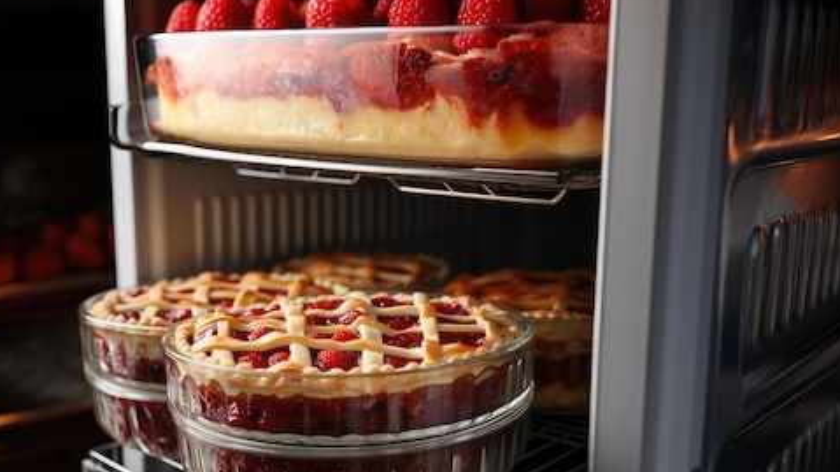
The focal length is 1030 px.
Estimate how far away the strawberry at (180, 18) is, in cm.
90.2
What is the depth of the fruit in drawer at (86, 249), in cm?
180.2
